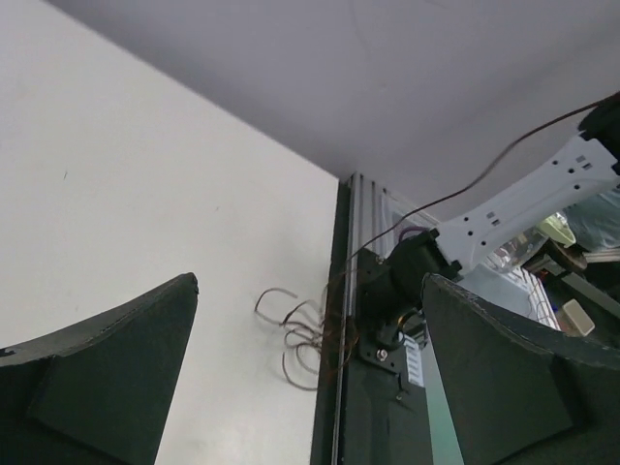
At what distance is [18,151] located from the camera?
15.57 inches

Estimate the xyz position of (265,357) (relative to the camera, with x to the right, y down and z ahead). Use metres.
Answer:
(-0.051, 0.131, 0.418)

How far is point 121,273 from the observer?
15.01 inches

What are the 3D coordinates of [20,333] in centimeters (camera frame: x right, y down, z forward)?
(-23.7, 7.7, 30.6)

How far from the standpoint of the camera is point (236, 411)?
367mm

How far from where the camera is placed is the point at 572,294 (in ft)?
10.641

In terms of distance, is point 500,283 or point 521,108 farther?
point 500,283

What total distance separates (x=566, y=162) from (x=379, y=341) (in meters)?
0.306

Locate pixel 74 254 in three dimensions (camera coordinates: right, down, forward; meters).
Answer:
(-0.232, 0.015, 0.366)

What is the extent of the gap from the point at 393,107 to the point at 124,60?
1.458ft

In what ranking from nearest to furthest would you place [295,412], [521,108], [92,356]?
1. [92,356]
2. [295,412]
3. [521,108]

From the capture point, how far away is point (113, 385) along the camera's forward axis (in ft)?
0.288

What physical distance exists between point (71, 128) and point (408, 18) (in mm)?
494

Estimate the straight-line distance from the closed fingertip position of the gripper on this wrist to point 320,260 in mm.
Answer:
413

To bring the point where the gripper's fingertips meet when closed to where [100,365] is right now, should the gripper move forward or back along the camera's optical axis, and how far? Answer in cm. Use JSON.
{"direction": "back", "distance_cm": 6.7}

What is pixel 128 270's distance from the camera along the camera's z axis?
0.387 m

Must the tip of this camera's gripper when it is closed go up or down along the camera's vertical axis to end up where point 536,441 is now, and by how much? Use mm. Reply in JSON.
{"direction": "down", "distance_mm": 23}

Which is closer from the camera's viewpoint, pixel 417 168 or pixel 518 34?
pixel 518 34

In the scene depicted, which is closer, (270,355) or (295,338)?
(270,355)

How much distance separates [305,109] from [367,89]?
115mm

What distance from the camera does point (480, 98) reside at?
64.4cm

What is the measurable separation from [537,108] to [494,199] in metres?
0.323

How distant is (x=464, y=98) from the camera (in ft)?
2.123

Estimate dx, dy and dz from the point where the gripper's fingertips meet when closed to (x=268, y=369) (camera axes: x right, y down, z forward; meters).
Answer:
(-0.046, 0.125, 0.262)

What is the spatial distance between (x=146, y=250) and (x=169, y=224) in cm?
4.8

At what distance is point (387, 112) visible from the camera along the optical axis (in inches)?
26.77

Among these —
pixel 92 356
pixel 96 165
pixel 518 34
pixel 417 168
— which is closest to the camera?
pixel 92 356
